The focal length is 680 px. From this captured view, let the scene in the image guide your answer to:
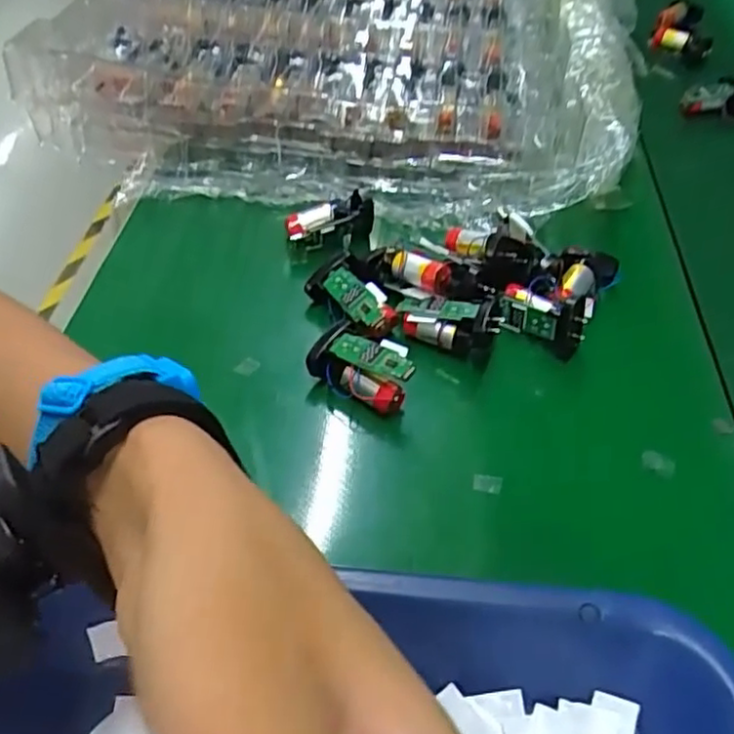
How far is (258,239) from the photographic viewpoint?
1.391 ft

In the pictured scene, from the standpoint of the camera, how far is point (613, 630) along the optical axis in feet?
0.751

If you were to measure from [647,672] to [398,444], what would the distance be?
6.11 inches

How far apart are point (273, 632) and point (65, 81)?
1.205 ft

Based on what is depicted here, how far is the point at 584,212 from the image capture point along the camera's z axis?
1.479ft

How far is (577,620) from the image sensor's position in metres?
0.231

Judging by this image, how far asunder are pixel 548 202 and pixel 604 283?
58mm

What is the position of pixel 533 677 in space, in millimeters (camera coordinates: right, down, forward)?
(58, 108, 237)

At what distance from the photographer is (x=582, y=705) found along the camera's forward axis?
23.6 cm

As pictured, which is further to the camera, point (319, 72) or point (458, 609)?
point (319, 72)

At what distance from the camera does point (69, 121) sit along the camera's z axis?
1.378ft

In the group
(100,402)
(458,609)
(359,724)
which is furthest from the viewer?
(458,609)

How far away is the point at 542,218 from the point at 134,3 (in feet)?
0.932

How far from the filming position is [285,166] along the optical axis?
413 millimetres

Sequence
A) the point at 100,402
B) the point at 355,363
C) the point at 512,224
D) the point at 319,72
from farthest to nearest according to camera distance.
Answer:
the point at 319,72 > the point at 512,224 > the point at 355,363 > the point at 100,402

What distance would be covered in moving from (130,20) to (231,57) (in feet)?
0.223

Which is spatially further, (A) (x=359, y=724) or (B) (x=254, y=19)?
(B) (x=254, y=19)

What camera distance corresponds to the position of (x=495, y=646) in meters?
0.236

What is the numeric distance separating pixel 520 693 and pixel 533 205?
27.0 centimetres

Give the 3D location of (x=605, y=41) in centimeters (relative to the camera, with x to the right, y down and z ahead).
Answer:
(17.2, -23.5, 49.3)

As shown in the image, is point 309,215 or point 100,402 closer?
point 100,402

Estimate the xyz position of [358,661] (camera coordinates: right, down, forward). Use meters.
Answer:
(-0.002, 0.058, 0.135)

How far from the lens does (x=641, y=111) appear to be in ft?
1.586
